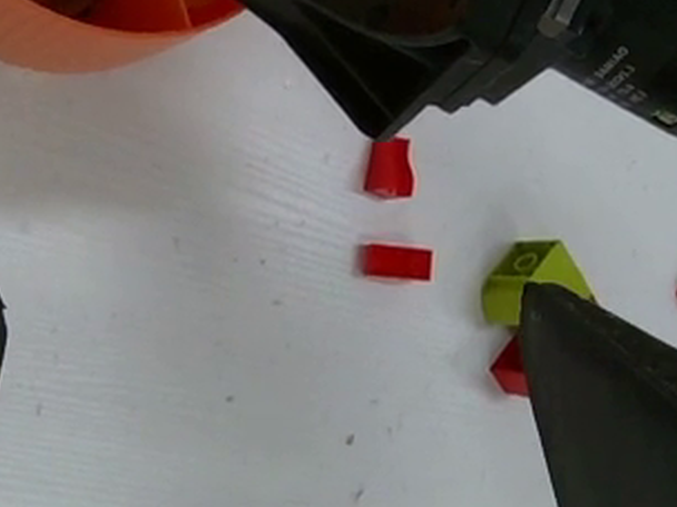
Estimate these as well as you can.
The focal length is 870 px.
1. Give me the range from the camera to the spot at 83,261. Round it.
0.35 m.
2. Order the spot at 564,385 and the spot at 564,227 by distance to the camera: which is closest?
The spot at 564,385.
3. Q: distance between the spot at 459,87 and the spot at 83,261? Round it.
0.18 m.
